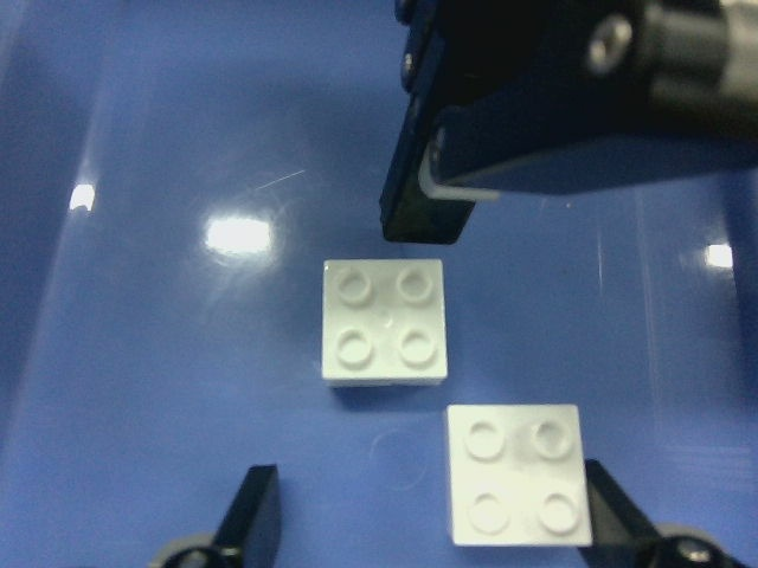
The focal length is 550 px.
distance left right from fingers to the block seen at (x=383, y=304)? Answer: About 1.1 centimetres to the left.
